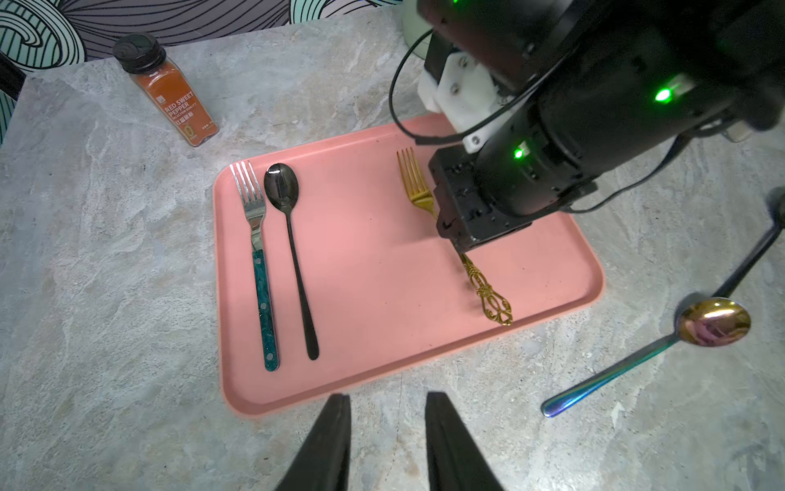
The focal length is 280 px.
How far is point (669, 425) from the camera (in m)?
0.241
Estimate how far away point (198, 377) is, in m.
0.255
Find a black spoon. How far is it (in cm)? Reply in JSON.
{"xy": [282, 188], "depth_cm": 31.4}
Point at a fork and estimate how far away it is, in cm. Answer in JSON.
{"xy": [252, 197], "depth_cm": 32.4}
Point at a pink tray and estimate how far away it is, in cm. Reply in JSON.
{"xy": [393, 300], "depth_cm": 27.8}
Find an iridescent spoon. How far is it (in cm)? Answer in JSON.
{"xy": [712, 323], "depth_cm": 25.3}
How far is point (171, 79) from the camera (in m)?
0.297
